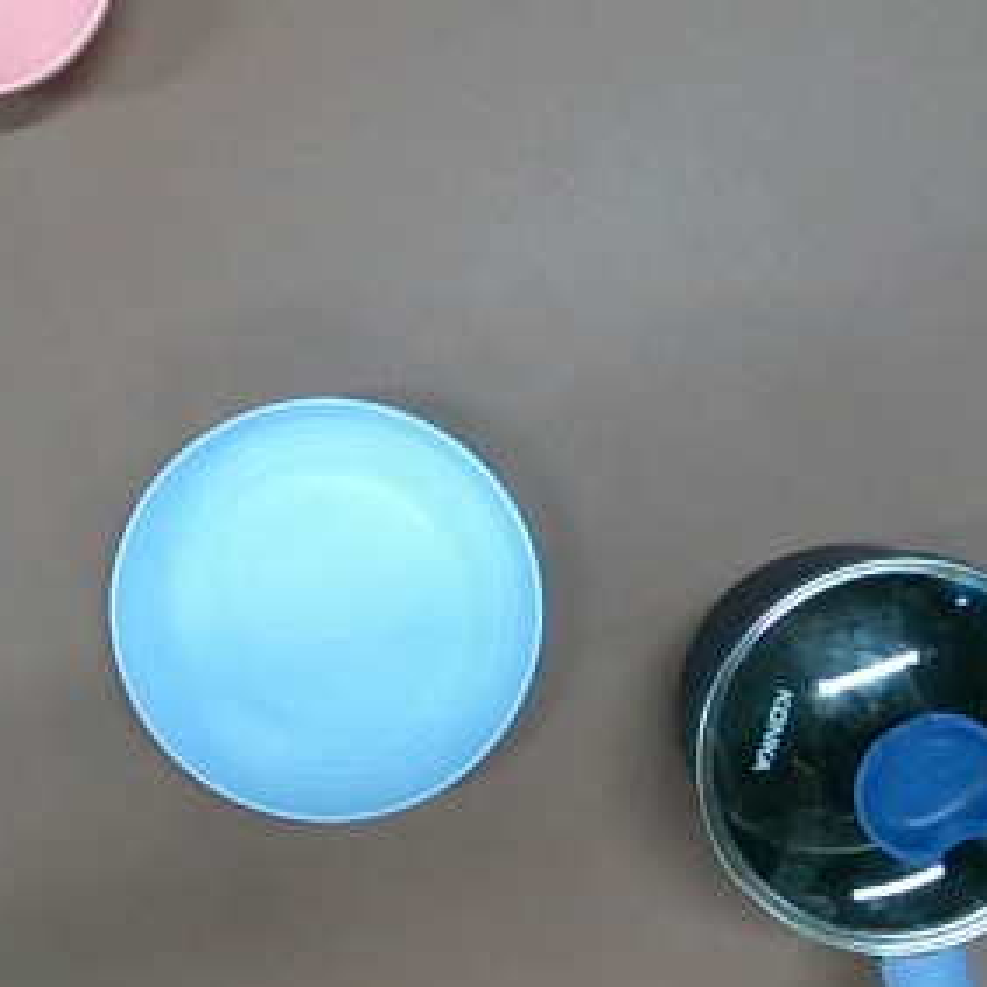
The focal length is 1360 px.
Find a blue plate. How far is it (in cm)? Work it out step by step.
Pixel: (327, 607)
Endpoints: (110, 609), (544, 609)
Apparent size = 544 - 110 = 434 px
Physical size ~ 20.0 cm
Depth = focal length * physical size / apparent size = 1360 * 20.0 / 434 = 62.7 cm
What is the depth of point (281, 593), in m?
0.64
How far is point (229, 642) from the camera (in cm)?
64.4
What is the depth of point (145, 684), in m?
0.63
